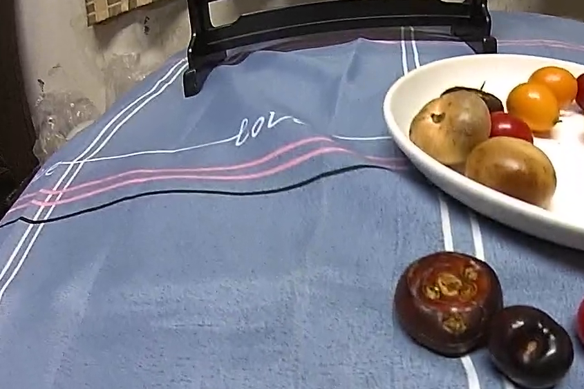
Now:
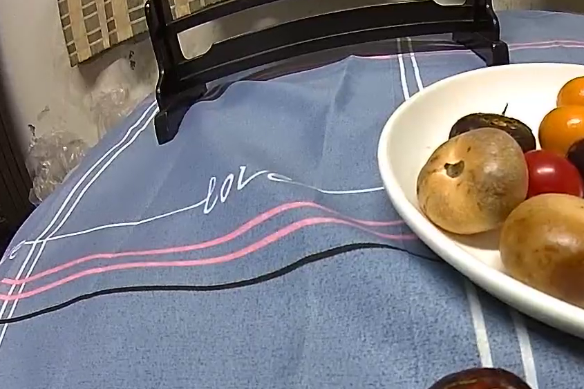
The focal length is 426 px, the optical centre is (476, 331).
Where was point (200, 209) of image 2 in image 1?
[233, 142]
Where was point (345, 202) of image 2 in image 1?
[352, 144]
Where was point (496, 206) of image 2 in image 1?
[465, 144]
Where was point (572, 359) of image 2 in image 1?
[509, 244]
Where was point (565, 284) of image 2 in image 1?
[507, 189]
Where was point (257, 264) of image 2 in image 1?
[282, 179]
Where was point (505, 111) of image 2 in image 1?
[483, 87]
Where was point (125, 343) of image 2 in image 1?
[166, 228]
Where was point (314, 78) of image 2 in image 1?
[327, 54]
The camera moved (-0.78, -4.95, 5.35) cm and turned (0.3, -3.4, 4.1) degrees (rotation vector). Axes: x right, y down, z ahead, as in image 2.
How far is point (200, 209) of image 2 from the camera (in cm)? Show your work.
In image 1: (233, 142)
Lens distortion: too large to triangulate
Estimated depth ≈ 20.0 cm
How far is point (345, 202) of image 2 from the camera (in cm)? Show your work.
In image 1: (352, 144)
Lens distortion: too large to triangulate
Estimated depth ≈ 20.4 cm
